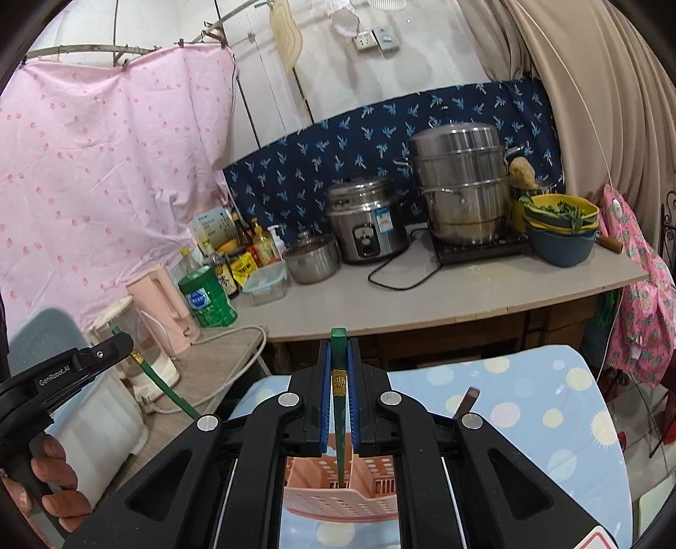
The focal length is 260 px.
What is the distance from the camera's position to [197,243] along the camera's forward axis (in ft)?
3.188

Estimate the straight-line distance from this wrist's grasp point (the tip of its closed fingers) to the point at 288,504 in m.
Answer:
0.261

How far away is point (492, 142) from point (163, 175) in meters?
1.088

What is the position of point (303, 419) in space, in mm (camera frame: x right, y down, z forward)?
(-11, 41, 71)

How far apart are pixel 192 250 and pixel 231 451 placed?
1.053m

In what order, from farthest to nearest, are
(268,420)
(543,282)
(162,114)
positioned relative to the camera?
1. (162,114)
2. (543,282)
3. (268,420)

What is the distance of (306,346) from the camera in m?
0.718

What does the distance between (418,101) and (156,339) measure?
3.708 feet

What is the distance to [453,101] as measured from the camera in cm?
72.5

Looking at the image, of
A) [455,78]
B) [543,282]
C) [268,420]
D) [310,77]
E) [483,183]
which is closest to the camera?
[268,420]

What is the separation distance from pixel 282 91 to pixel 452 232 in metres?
0.960

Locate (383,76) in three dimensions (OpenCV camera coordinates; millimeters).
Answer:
(180, -861, 823)

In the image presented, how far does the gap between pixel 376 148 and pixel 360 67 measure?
411 mm

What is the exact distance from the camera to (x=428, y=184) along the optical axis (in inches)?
25.06

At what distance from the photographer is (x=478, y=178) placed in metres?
0.545

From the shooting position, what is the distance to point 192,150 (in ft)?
2.718

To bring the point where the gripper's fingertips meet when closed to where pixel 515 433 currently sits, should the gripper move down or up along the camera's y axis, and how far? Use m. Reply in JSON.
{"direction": "down", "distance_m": 0.172}

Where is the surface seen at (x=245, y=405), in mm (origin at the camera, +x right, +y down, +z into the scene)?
(-199, 256, 485)

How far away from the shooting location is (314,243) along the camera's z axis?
82.9cm

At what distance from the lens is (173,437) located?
34.7 cm

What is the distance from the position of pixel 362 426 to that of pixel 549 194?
851mm

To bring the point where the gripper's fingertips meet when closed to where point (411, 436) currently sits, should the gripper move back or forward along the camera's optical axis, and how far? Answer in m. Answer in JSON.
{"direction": "back", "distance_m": 0.072}

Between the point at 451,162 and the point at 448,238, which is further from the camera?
the point at 448,238

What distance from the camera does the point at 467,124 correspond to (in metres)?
0.510

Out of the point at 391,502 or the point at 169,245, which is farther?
the point at 169,245

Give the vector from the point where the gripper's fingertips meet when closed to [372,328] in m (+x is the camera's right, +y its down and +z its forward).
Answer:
(0.068, 0.058, 0.421)

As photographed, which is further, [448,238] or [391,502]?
[448,238]
